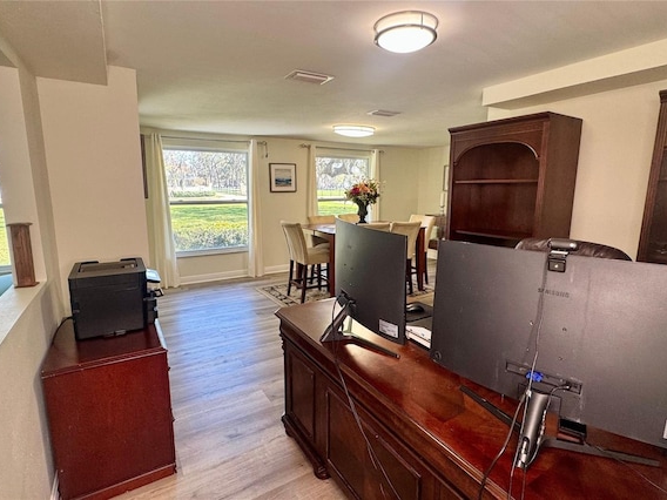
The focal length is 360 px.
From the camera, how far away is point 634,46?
1982mm

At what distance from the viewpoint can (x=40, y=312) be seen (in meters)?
1.71

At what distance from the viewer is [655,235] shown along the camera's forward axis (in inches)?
80.1

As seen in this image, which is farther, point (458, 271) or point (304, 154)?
point (304, 154)

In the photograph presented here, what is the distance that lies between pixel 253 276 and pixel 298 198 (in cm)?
153

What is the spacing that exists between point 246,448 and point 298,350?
2.34ft

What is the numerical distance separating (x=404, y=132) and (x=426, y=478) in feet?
15.5

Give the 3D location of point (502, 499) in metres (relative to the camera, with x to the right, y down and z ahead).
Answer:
(0.37, 0.55, 0.78)

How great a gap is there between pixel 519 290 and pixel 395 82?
2280 millimetres

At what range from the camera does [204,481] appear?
1820 mm

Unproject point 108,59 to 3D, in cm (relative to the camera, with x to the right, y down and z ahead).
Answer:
(-134, -114, 216)

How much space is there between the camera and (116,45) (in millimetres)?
1991

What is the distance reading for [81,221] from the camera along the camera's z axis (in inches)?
88.6

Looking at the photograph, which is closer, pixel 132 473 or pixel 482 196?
pixel 132 473

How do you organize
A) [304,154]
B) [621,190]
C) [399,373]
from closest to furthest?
1. [399,373]
2. [621,190]
3. [304,154]

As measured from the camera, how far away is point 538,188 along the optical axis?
250cm

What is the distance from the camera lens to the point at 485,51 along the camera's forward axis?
208cm

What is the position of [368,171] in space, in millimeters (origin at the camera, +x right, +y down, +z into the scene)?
(680, -1521, 6924)

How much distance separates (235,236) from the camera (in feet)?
19.3

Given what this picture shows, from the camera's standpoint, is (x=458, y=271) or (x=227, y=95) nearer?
(x=458, y=271)

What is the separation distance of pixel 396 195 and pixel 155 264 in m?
4.56

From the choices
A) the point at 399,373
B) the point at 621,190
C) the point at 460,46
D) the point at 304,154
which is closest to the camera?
the point at 399,373

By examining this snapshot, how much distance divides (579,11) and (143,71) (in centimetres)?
254
